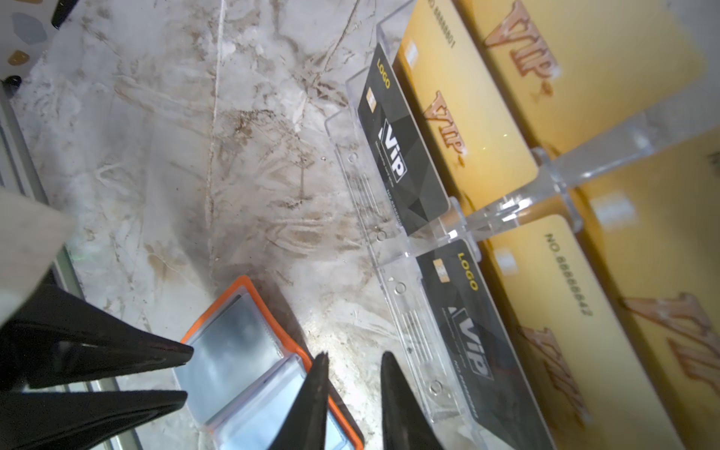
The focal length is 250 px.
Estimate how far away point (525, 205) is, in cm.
8.5
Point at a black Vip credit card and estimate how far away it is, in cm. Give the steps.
Pixel: (416, 191)
Opposite edges: (367, 79), (428, 221)
Size in the image = sqrt((428 - 367)**2 + (221 - 79)**2) = 155 px
Real size ~ 8.5 cm
Depth = focal length * real size / size in the image = 250 * 8.5 / 155 = 13.7 cm
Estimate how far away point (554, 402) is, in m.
0.094
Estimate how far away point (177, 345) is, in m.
0.155
